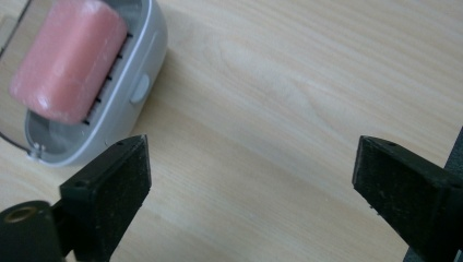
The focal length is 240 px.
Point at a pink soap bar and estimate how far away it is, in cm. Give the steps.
Pixel: (58, 79)
Opposite edges: (35, 39), (105, 75)
Span in pixels = sqrt((105 - 35)^2 + (75 - 39)^2) = 79 px
Actual span ≈ 4.7 cm
Depth = focal length * actual span / span in pixels = 240 * 4.7 / 79 = 14.3 cm
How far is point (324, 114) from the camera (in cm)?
19.9
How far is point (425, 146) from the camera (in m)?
0.196
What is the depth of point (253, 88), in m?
0.201
